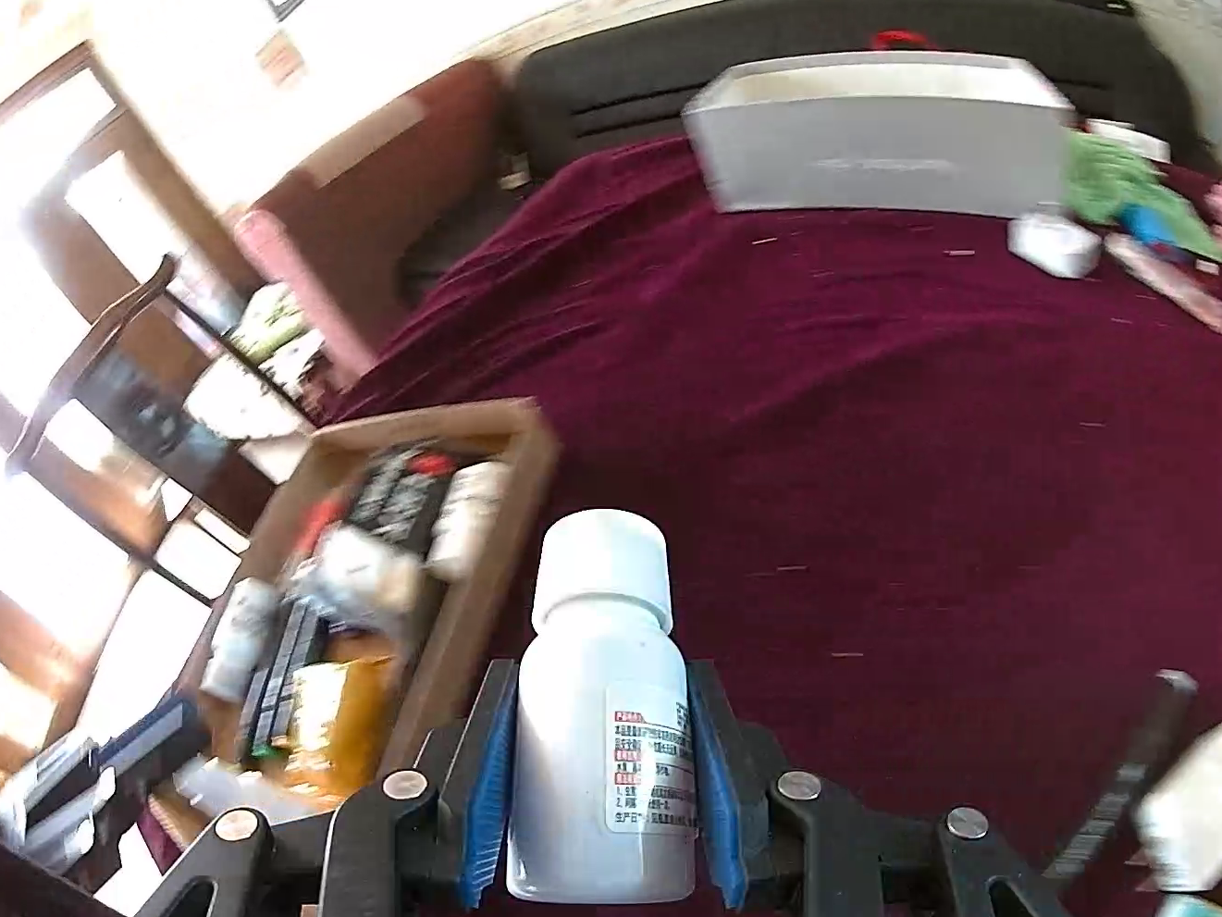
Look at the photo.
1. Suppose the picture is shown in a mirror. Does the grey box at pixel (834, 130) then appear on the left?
yes
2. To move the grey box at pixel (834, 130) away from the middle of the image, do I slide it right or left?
right
